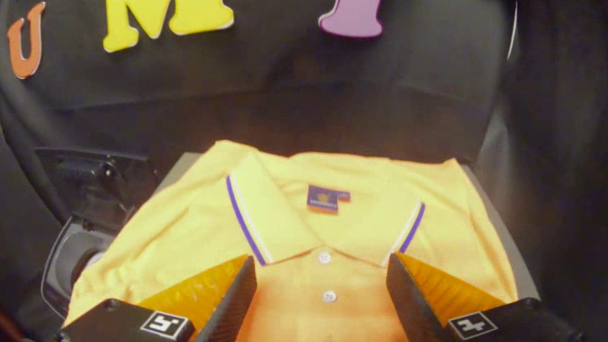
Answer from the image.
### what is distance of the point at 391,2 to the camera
I'd estimate 439 mm.

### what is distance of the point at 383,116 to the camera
I'd estimate 649 mm.

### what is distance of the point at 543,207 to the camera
I'd estimate 350 mm.

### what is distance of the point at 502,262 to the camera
I'd estimate 161 mm.

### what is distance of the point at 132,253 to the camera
I'd estimate 177 mm.

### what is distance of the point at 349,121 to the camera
I'd estimate 663 mm.

